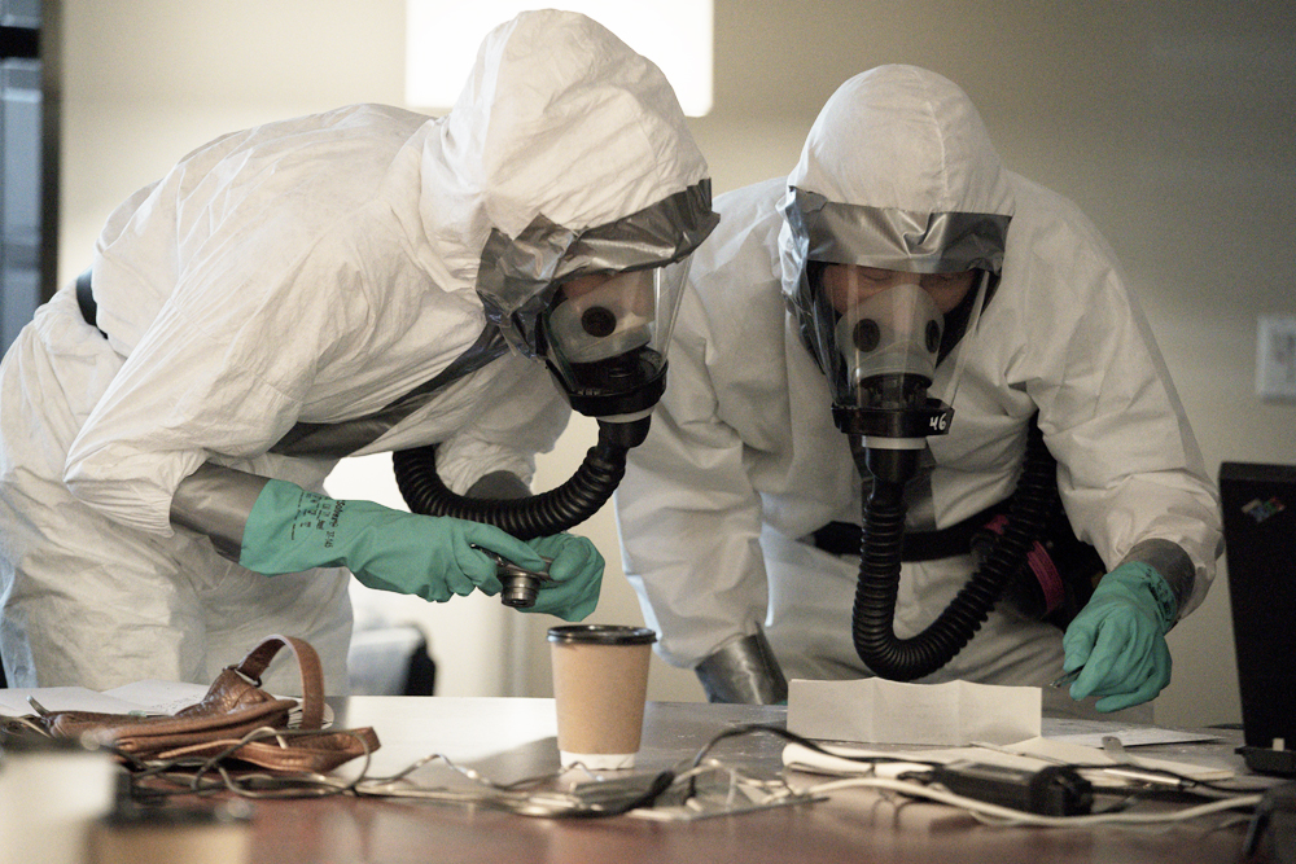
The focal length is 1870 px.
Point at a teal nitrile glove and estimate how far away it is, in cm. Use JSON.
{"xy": [376, 543], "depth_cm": 183.7}
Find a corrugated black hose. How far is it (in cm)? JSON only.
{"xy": [976, 587], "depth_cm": 214.9}
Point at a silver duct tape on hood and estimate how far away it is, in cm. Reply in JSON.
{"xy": [583, 253], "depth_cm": 181.5}
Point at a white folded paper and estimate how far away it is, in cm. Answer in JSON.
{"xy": [913, 711], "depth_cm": 158.5}
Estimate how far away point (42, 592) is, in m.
1.977
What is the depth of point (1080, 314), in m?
2.050
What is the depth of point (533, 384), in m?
2.136
